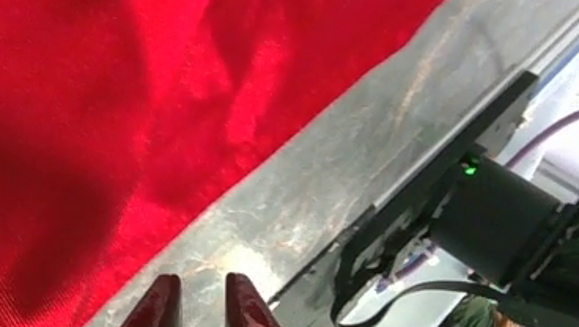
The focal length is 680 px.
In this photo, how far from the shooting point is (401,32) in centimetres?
24.5

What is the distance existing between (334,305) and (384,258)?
4.0cm

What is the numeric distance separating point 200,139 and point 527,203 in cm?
27.1

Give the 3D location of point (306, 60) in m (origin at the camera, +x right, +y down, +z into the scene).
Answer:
(0.004, -0.030, 0.203)

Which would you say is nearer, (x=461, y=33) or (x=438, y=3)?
(x=438, y=3)

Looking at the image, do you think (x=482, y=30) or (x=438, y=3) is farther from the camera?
(x=482, y=30)

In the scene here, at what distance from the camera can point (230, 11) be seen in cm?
16.4

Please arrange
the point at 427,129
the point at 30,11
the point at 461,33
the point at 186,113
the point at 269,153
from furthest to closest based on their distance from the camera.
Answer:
the point at 427,129
the point at 461,33
the point at 269,153
the point at 186,113
the point at 30,11

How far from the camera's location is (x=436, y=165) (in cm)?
41.0

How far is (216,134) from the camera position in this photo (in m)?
0.188

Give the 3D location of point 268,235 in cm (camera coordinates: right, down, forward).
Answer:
(-0.9, 2.9, 27.2)

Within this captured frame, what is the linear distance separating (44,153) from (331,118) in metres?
0.147

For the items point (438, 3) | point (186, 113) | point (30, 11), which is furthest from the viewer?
point (438, 3)

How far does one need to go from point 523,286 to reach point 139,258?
0.850 ft

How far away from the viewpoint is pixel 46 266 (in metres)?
0.134

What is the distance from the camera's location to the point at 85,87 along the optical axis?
0.398ft

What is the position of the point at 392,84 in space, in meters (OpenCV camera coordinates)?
(0.041, -0.032, 0.285)

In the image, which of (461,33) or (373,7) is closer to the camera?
(373,7)

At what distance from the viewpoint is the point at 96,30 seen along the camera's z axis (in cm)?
11.7

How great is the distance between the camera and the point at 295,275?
33.4 cm

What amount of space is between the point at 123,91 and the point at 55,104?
14 millimetres

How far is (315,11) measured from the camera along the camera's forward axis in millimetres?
194

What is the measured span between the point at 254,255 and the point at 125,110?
15.1 cm
